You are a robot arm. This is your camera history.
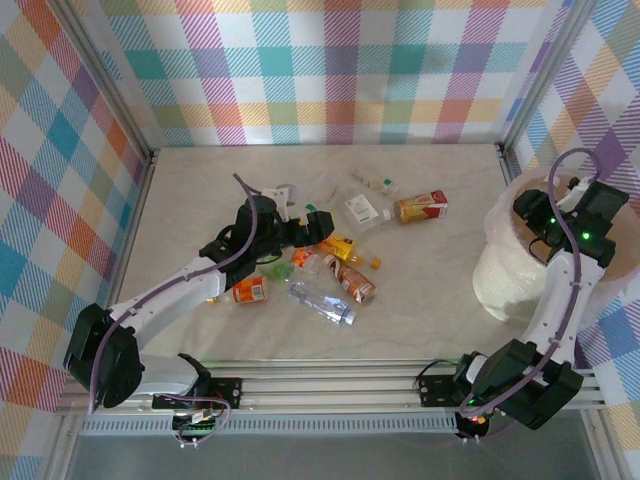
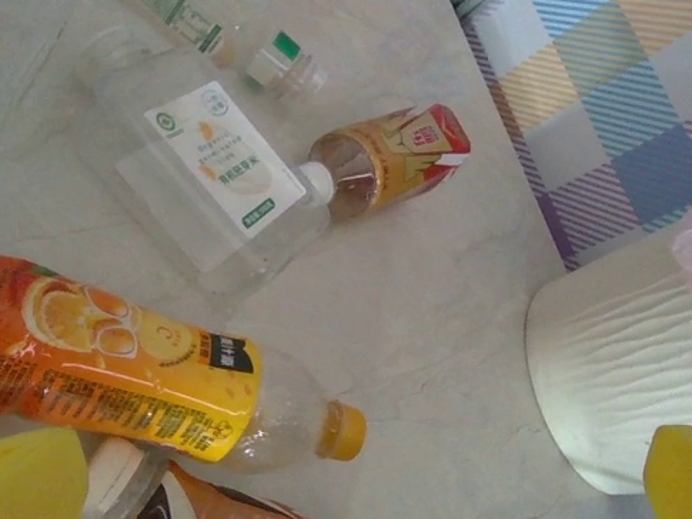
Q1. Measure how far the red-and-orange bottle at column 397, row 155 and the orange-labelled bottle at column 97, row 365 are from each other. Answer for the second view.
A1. 25.1 centimetres

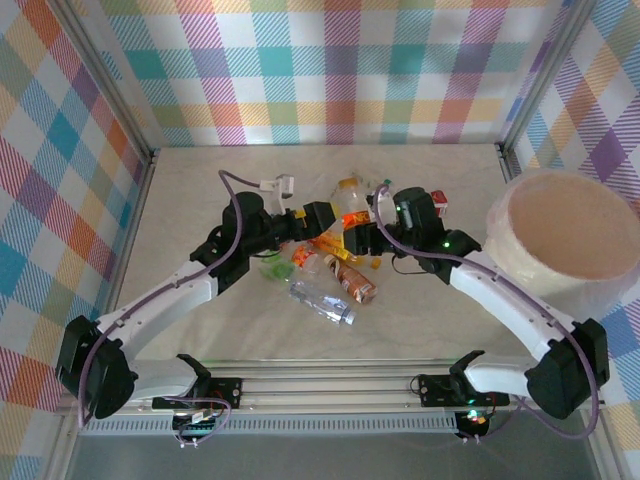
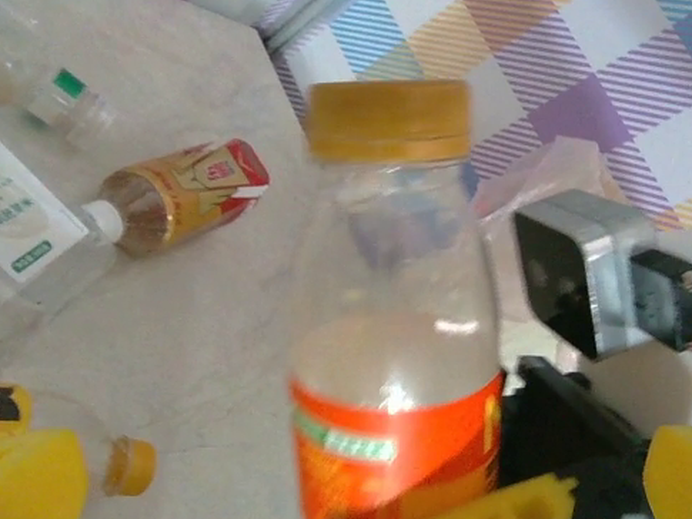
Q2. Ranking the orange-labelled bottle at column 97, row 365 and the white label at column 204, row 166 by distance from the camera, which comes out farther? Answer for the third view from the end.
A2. The white label is further.

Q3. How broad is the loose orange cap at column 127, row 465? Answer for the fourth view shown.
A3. 2.7 centimetres, roughly.

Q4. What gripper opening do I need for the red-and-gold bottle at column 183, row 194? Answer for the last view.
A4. Looks like 6.4 centimetres.

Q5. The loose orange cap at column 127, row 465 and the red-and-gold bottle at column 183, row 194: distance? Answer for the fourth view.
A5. About 19.1 centimetres.

